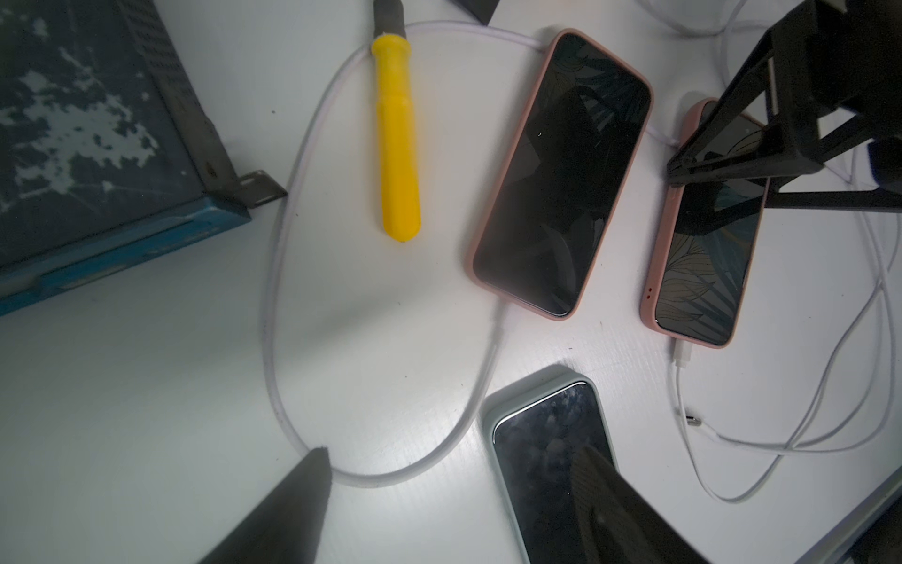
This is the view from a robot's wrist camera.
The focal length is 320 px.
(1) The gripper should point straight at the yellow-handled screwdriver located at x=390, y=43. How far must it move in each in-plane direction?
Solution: Left 2.9 centimetres, up 11.5 centimetres.
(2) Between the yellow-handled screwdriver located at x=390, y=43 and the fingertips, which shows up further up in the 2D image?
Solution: The yellow-handled screwdriver located at x=390, y=43.
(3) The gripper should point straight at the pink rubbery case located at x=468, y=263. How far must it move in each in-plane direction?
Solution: Right 1.0 centimetres, up 1.6 centimetres.
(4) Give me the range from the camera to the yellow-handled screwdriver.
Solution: 15.4 centimetres.
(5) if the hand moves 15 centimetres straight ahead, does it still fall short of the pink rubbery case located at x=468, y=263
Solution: No.
